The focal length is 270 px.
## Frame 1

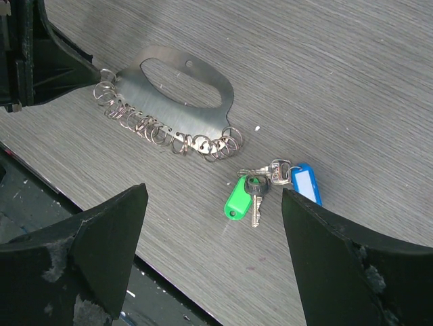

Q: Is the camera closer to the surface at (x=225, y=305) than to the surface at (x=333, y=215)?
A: no
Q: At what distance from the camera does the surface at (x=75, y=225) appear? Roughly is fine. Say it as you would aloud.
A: ninety millimetres
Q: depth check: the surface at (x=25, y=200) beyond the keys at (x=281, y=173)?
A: yes
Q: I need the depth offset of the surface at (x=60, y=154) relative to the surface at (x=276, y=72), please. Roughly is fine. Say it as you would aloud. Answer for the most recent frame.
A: sixty-seven millimetres
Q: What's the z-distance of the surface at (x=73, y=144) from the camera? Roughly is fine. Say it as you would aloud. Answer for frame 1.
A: three hundred fifteen millimetres
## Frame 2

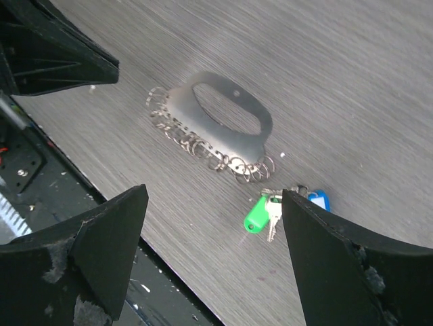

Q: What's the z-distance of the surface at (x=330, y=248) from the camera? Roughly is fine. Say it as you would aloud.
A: eighty-seven millimetres
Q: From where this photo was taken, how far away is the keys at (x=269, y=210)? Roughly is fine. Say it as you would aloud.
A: two hundred ninety millimetres
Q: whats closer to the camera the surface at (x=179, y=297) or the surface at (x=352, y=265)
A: the surface at (x=352, y=265)
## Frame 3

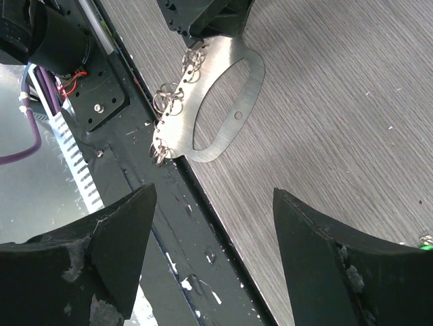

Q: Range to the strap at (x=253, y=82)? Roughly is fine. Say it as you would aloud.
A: two hundred fifty-seven millimetres
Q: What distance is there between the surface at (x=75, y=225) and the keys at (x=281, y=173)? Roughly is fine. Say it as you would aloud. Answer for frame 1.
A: one hundred ninety-six millimetres
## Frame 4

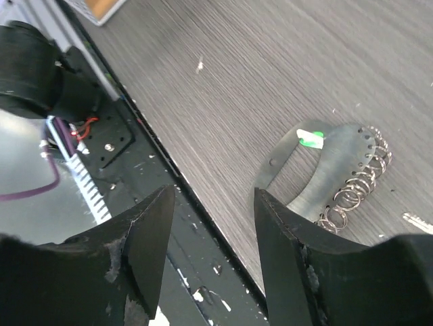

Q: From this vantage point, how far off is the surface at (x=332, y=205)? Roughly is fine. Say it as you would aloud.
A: two hundred fifty-eight millimetres
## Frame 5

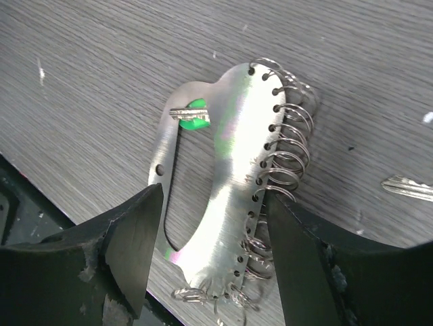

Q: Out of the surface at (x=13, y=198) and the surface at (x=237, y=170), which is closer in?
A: the surface at (x=237, y=170)
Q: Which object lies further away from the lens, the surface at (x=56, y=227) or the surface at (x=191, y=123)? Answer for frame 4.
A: the surface at (x=56, y=227)
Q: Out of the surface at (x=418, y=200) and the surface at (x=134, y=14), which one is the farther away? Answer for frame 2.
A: the surface at (x=134, y=14)
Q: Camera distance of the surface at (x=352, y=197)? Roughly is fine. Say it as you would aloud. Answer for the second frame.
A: two hundred seventy-three millimetres
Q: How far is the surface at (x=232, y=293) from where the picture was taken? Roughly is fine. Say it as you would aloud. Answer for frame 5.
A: one hundred sixty-six millimetres
